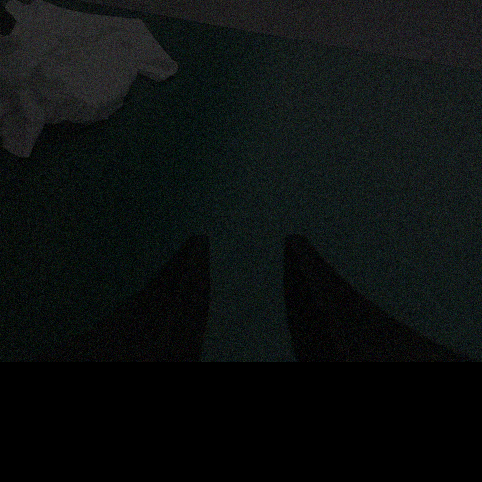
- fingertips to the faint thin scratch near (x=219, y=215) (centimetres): 21.9
